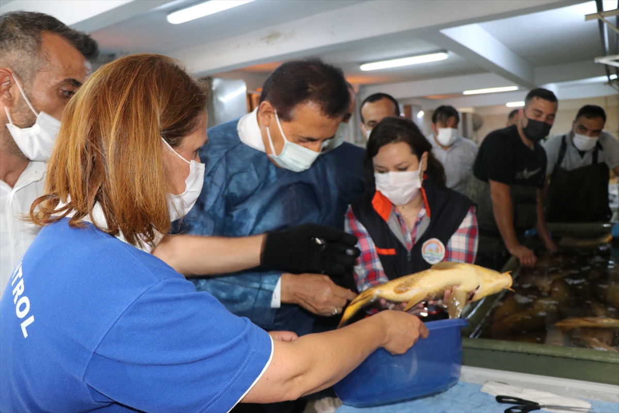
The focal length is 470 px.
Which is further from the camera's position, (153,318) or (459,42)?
(459,42)

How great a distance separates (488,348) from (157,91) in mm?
1515

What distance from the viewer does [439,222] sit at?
2148mm

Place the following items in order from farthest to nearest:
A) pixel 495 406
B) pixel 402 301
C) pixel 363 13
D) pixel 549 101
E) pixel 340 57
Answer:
pixel 340 57, pixel 363 13, pixel 549 101, pixel 402 301, pixel 495 406

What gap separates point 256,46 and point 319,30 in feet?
3.78

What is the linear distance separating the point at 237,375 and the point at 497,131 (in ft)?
12.1

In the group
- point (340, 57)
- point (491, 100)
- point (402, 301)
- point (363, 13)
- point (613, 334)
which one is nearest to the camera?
point (402, 301)

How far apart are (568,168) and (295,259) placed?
385 cm

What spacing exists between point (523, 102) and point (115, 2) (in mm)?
12071

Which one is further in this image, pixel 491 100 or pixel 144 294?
pixel 491 100

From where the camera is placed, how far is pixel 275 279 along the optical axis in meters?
1.89

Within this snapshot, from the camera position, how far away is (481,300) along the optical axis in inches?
103

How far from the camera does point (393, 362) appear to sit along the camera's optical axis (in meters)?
1.41

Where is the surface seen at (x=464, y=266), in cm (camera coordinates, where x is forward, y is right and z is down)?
(180, 59, 23)

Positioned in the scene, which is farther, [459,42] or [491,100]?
[491,100]

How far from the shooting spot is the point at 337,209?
2277mm

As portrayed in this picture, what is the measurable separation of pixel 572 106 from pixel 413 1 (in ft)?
22.9

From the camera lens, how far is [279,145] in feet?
6.43

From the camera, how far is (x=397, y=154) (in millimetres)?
2209

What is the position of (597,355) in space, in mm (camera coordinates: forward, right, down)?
(1638, 996, 516)

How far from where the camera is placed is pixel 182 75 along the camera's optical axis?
1047mm

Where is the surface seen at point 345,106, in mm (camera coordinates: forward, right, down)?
(1980, 152, -419)

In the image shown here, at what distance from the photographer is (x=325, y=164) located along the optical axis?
2230mm
